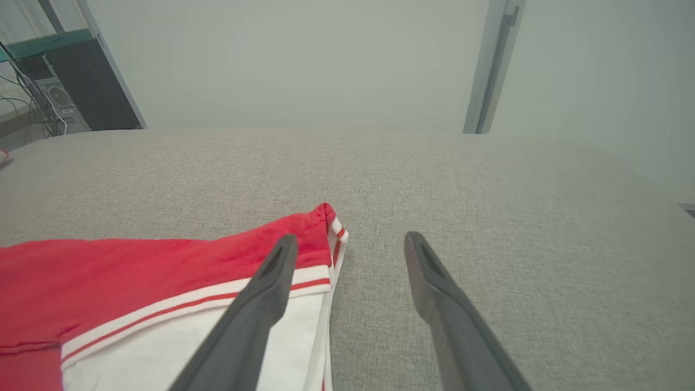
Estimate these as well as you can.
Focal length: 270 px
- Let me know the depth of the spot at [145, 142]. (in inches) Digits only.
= 16.3
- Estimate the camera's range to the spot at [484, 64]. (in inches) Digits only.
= 22.6
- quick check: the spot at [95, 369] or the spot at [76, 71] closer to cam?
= spot at [95, 369]
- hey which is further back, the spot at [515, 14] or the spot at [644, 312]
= spot at [515, 14]
